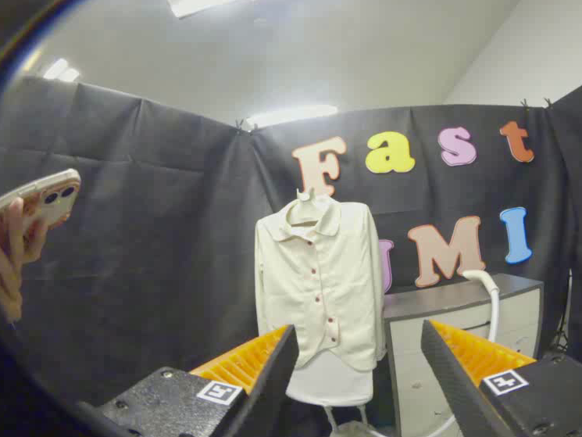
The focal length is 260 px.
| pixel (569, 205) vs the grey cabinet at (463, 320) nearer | grey cabinet at (463, 320) |
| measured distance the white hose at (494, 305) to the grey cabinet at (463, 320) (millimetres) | 107 |
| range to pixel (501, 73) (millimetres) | 1257 |
